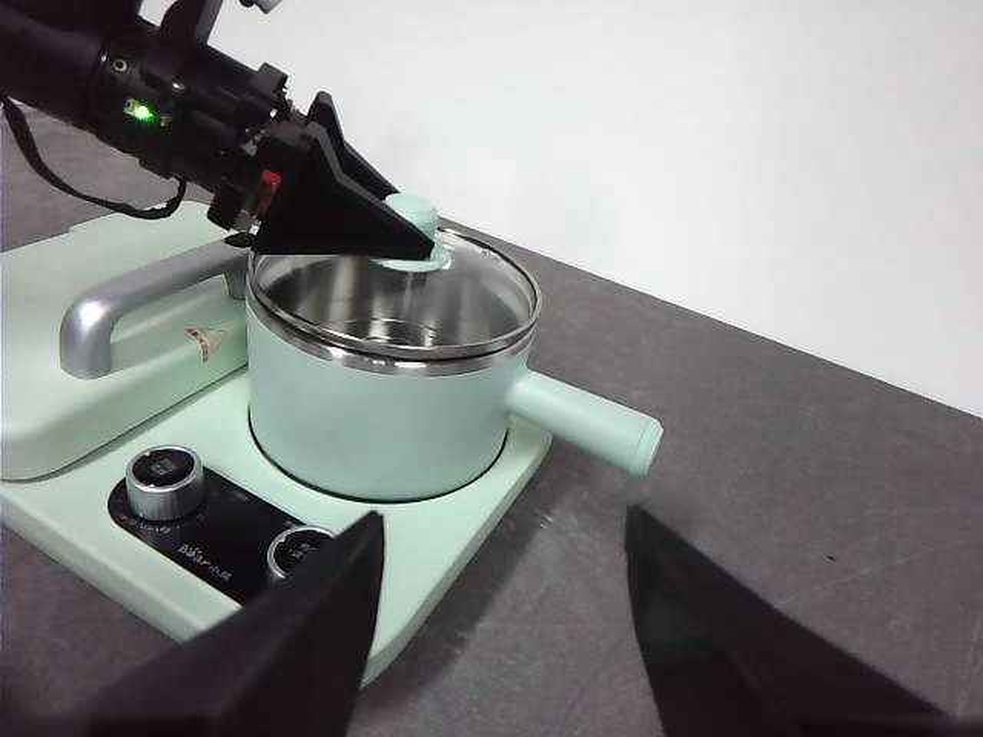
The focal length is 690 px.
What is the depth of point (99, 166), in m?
0.757
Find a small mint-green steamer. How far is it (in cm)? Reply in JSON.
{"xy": [390, 375], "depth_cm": 31.8}
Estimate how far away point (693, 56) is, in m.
0.650
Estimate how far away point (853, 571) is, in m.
0.462
